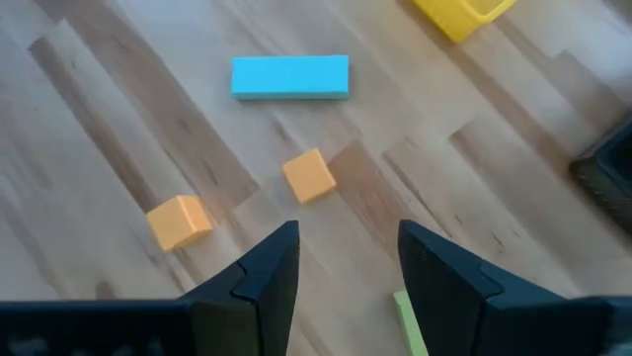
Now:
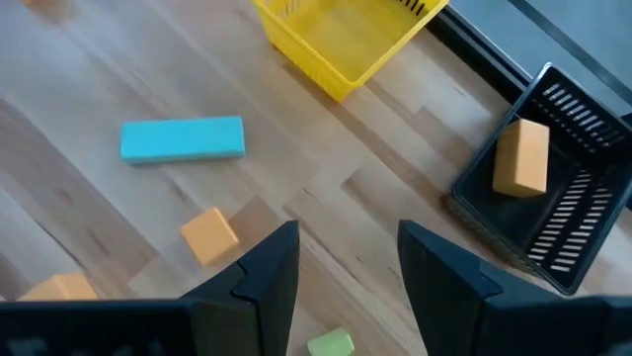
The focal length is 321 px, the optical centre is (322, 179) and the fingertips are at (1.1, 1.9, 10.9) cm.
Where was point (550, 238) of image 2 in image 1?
out of view
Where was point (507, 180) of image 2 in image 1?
out of view
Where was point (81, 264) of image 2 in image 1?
[196, 189]
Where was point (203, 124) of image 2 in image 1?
[308, 61]
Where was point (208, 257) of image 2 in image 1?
[306, 197]
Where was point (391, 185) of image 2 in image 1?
[509, 143]
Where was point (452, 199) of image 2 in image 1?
[591, 166]
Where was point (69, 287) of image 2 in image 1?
[188, 208]
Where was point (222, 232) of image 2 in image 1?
[321, 173]
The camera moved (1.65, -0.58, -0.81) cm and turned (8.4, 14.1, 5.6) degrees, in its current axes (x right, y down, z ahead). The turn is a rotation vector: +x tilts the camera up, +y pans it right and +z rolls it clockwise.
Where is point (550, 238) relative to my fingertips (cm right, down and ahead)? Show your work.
Same point in image 1: out of view, so can't triangulate
Depth ≈ 26.9 cm
Right of the camera ≈ 19.4 cm
Down from the camera ≈ 5.0 cm
From the fingertips = (right, down, depth) - fingertips = (19.4, 5.0, 26.9) - (1.1, 1.9, 10.9) = (18.3, 3.1, 16.0) cm
Between the fingers? no
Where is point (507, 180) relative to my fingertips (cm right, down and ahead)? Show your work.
Same point in image 1: out of view, so can't triangulate
Depth ≈ 26.9 cm
Right of the camera = (x - centre x) × depth / focal length = (507 - 322) × 26.9 / 321 = 15.5 cm
Down from the camera = (y - centre y) × depth / focal length = (180 - 179) × 26.9 / 321 = 0.1 cm
From the fingertips = (right, down, depth) - fingertips = (15.5, 0.1, 26.9) - (1.1, 1.9, 10.9) = (14.4, -1.8, 16.0) cm
Between the fingers? no
